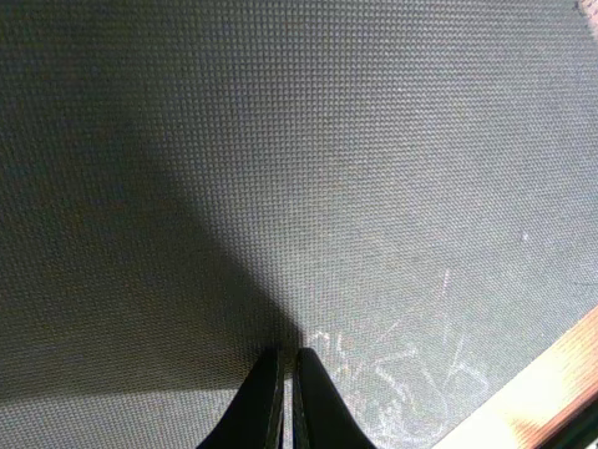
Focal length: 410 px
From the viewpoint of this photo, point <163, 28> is 6.1 cm away.
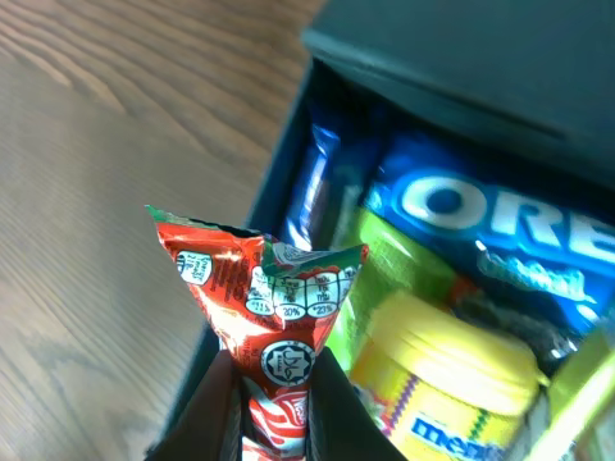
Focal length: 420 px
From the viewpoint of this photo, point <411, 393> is 13.1 cm away.
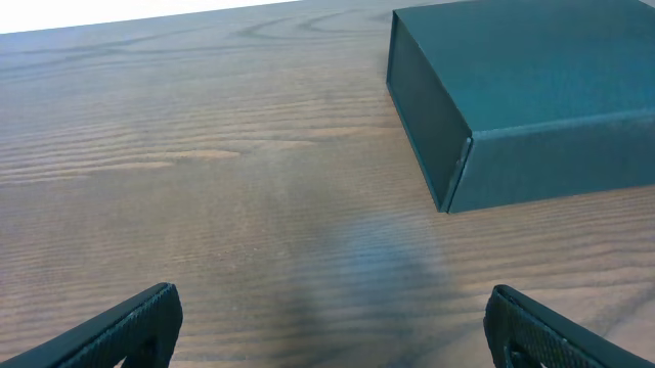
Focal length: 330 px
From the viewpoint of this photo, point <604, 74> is 22.1 cm away.
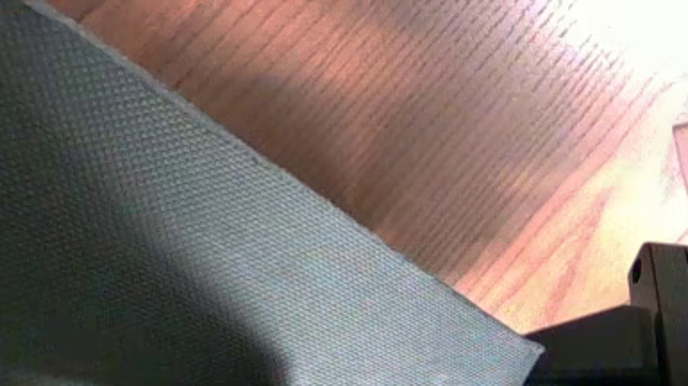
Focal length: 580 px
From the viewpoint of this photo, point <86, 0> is 14.5 cm away.
